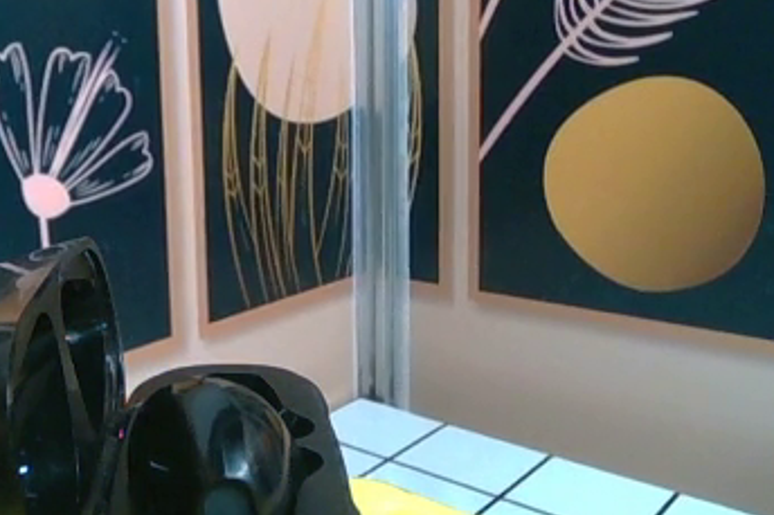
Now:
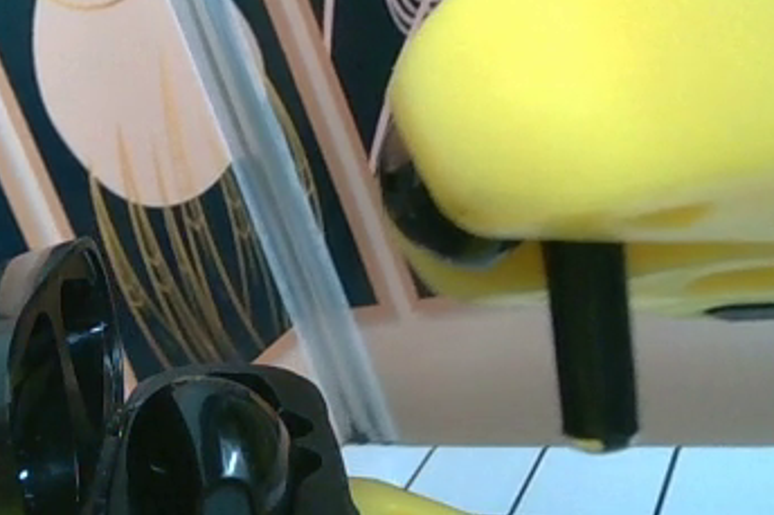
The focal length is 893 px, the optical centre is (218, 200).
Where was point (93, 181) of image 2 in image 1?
[233, 68]
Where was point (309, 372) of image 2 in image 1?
[351, 323]
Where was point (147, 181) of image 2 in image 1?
[277, 89]
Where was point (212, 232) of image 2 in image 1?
[314, 160]
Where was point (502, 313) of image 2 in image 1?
[553, 327]
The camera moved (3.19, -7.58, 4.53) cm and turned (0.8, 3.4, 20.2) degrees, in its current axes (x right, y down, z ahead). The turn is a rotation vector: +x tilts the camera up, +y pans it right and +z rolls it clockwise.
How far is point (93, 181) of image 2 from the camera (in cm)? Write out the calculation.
Match in image 1: (233, 68)
Lens distortion: small
Corrected for the turn = (233, 68) rotated by (-0.8, -3.4, -20.2) degrees = (137, 92)
Shift in y = 92 − 181 = -89 px
Pixels from centre = 92 − 200 = -108 px
Depth = (focal length × move down − pixels from centre × move ahead) ÷ shift = (893 × (-7.58) − (-108) × 4.53) ÷ (-89) = (-6768.94 − (-489.24)) ÷ (-89) = -6279.7 ÷ (-89) = 70.6 cm
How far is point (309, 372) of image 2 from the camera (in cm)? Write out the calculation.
Match in image 1: (351, 323)
Lens distortion: small
Corrected for the turn = (351, 323) rotated by (-0.8, -3.4, -20.2) degrees = (335, 290)
Shift in y = 290 − 372 = -82 px
Pixels from centre = 290 − 200 = 90 px
Depth = (focal length × move down − pixels from centre × move ahead) ÷ shift = (893 × (-7.58) − 90 × 4.53) ÷ (-82) = (-6768.94 − 407.7) ÷ (-82) = -7176.64 ÷ (-82) = 87.5 cm
